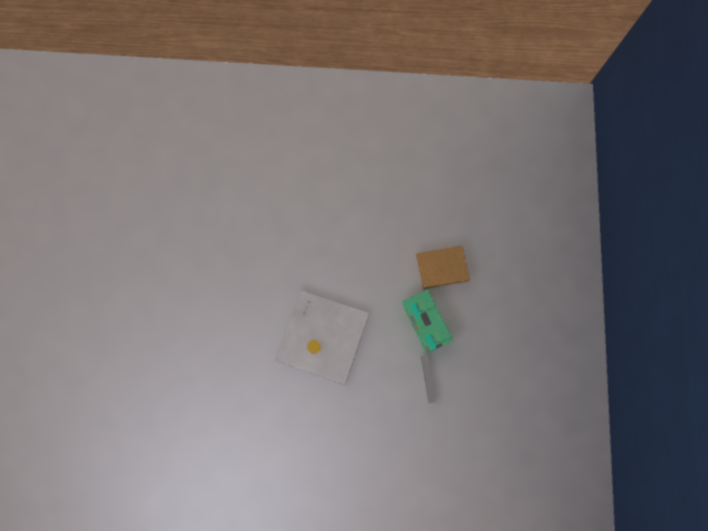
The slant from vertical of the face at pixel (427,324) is 90°.
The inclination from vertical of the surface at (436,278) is 90°.
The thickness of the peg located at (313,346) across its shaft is 26 mm.
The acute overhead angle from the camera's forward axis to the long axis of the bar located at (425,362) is 6°.
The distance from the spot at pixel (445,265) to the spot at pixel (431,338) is 158 mm.
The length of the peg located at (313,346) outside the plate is 13 mm.
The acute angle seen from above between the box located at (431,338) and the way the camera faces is 22°.
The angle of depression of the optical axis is 76°.
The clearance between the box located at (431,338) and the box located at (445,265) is 7 mm.
